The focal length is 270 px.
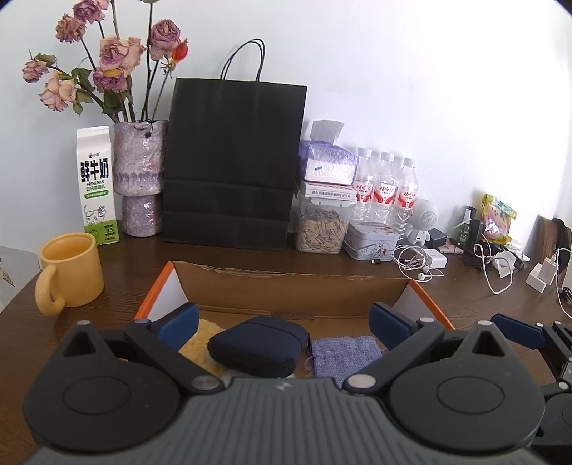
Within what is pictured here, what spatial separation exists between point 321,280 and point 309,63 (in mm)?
478

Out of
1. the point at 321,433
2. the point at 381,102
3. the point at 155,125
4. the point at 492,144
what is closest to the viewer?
the point at 321,433

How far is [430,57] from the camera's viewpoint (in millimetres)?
505

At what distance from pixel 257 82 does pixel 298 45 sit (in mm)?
177

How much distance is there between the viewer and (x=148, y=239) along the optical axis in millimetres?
514

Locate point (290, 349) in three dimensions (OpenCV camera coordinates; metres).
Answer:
(0.005, 0.093, 0.211)

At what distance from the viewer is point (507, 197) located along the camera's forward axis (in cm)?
68.7

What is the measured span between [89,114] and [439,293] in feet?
2.94

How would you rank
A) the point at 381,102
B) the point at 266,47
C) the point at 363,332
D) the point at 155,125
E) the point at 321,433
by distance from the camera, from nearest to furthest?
the point at 321,433 → the point at 363,332 → the point at 155,125 → the point at 266,47 → the point at 381,102

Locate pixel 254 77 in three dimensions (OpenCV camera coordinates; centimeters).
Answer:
(-6.4, -35.0, 50.2)

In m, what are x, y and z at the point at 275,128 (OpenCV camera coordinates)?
(-0.015, -0.199, 0.456)

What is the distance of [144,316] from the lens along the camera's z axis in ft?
0.72

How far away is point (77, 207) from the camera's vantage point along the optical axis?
1.865 ft

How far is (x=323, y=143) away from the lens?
465 millimetres

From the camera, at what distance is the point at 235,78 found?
1.632 ft

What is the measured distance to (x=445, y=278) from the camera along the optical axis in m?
0.52

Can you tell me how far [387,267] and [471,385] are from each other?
0.52 m

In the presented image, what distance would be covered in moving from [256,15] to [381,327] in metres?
0.65

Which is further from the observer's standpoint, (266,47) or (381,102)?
(381,102)

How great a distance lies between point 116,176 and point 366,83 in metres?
0.59

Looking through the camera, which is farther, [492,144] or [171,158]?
[492,144]

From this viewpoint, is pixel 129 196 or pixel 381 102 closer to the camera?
pixel 129 196

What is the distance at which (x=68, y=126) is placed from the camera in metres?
0.48
